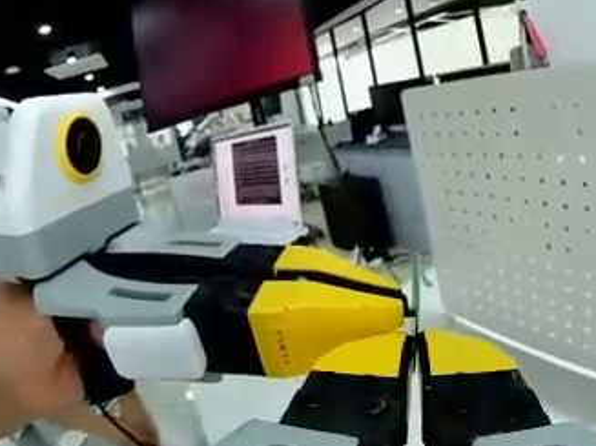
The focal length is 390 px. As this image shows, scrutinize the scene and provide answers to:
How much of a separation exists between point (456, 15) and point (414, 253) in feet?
9.05

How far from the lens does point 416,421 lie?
16.07 inches

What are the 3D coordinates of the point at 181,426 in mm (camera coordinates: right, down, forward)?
(-201, 316, 522)

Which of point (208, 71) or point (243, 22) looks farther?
point (208, 71)

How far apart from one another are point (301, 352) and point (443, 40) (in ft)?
14.73

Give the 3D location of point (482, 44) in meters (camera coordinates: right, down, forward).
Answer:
(1.827, -1.824, 3.298)

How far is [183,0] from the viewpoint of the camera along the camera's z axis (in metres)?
0.77

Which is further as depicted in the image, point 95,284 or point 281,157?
point 281,157

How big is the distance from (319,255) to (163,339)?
0.222ft

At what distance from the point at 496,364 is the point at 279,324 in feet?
0.20

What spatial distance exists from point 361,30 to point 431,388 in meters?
5.67

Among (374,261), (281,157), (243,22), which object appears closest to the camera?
(243,22)

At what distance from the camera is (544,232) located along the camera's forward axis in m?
0.35

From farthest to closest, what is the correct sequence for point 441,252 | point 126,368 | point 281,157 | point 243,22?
1. point 281,157
2. point 243,22
3. point 441,252
4. point 126,368

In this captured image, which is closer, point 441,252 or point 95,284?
point 95,284

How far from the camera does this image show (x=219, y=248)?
0.525ft

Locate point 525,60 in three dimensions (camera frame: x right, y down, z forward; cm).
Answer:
(151.7, -109.3, 211.0)

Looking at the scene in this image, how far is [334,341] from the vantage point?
0.382ft

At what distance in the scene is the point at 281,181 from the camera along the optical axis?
87.0cm

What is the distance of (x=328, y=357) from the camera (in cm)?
9.6

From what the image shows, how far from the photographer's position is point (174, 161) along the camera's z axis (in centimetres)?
546.3

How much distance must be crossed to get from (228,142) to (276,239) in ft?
1.02

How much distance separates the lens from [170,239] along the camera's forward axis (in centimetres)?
16.8
